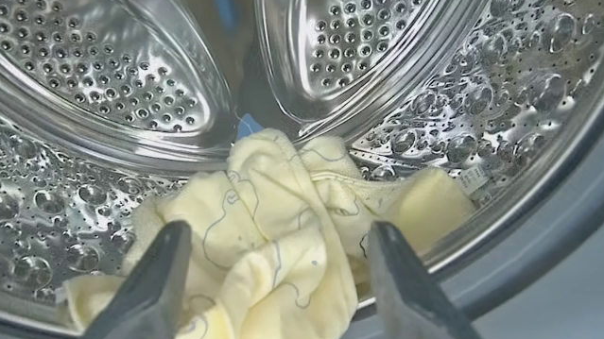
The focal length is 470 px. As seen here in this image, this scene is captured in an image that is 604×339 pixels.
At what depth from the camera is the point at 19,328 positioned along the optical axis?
0.729ft

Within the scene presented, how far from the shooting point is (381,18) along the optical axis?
391 millimetres

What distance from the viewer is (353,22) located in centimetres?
40.8

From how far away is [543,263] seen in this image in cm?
16.8

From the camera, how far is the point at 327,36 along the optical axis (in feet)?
1.354

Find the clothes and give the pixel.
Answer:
(270, 252)

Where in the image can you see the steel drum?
(52,37)
